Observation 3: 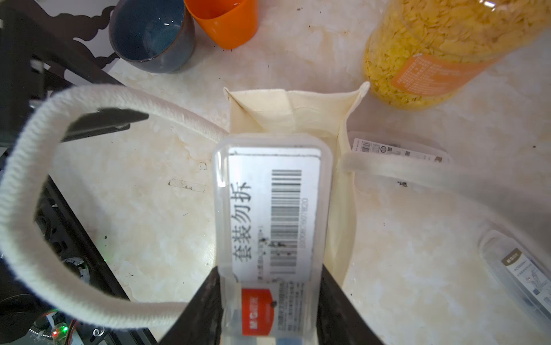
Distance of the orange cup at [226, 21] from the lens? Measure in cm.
28.6 cm
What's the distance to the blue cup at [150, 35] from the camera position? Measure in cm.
36.9 cm
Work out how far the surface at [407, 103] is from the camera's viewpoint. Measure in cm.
26.5 cm
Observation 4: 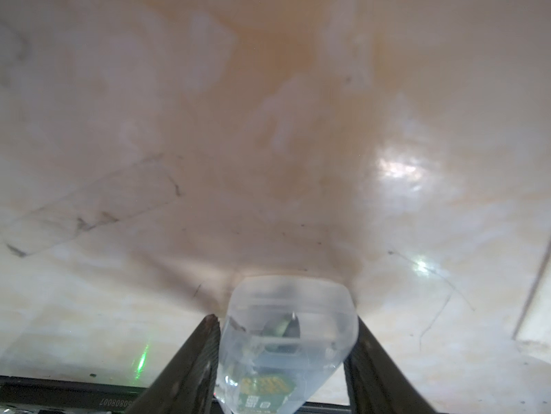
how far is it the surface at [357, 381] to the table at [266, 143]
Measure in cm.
8.4 cm
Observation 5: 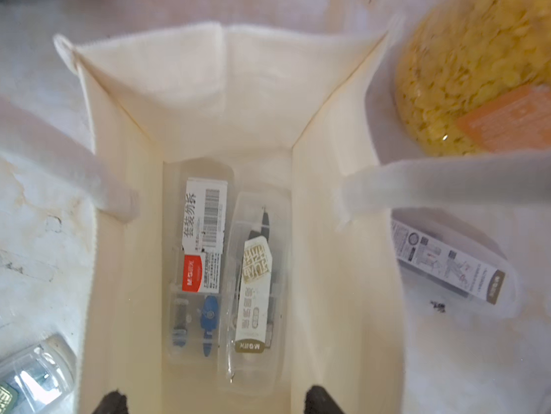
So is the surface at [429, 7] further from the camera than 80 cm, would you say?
No
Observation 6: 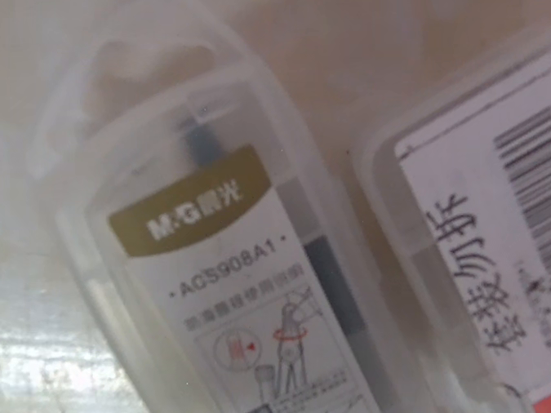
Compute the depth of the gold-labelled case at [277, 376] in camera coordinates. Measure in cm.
9.5 cm
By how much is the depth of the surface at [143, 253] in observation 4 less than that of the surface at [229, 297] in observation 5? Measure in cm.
17.3 cm
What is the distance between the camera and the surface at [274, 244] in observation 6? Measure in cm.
8.9 cm
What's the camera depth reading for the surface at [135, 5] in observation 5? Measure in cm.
26.8 cm
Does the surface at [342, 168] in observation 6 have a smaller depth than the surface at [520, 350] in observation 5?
Yes
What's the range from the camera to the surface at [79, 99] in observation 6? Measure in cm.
10.2 cm
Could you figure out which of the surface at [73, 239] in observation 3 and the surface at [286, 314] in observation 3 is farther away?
The surface at [73, 239] in observation 3
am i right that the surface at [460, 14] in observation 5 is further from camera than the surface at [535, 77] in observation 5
Yes
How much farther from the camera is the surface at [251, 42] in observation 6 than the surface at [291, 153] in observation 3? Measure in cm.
3.1 cm
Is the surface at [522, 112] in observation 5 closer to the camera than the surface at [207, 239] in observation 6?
No
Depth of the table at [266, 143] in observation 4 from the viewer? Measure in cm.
4.8 cm
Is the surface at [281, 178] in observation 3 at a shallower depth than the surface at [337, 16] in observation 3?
Yes
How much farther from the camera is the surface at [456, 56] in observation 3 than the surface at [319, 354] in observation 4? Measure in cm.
10.6 cm
